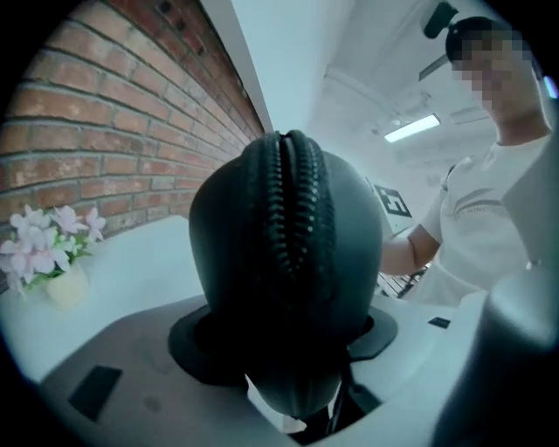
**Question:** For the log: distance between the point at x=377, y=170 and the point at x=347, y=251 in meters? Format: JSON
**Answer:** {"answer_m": 3.59}

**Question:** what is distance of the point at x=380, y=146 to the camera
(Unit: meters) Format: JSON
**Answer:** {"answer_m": 2.23}

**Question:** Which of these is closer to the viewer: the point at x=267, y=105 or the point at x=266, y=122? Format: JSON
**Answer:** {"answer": "point at x=267, y=105"}

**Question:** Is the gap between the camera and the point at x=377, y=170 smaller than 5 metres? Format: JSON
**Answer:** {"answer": true}

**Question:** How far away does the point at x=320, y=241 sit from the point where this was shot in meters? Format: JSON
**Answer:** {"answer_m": 0.07}

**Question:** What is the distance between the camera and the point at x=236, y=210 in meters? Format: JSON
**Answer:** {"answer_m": 0.07}

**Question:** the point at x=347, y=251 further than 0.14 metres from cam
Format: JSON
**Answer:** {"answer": false}

